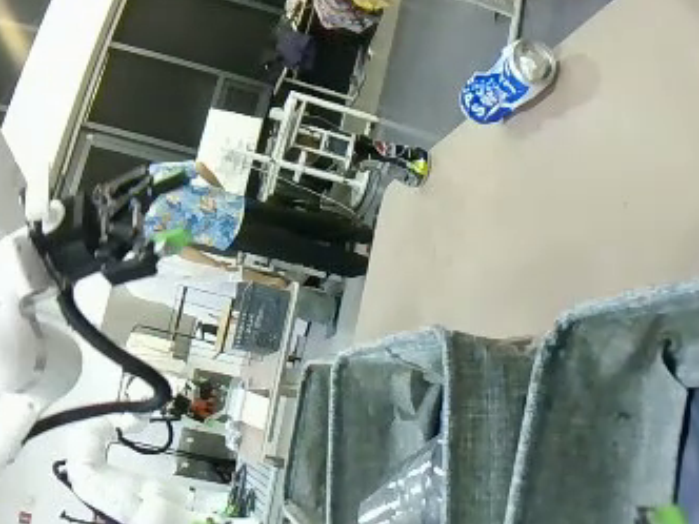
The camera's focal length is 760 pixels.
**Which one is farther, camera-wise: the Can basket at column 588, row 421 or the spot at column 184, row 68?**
the spot at column 184, row 68

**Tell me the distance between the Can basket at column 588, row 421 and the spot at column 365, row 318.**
0.77 m

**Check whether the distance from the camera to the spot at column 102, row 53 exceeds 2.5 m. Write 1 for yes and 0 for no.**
1

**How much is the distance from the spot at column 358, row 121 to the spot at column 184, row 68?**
1.74 m

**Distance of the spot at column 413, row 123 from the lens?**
4.66 m

